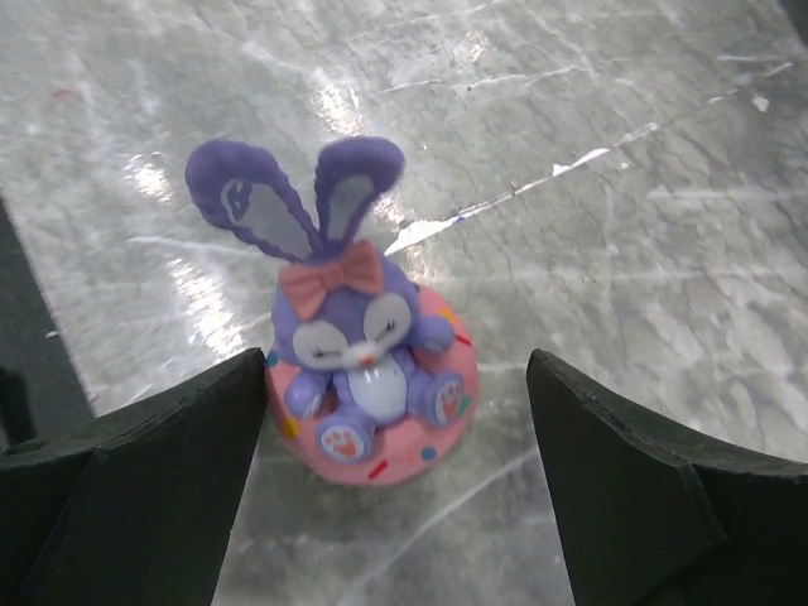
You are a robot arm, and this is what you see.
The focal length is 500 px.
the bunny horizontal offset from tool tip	Left 9 millimetres
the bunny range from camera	112 millimetres
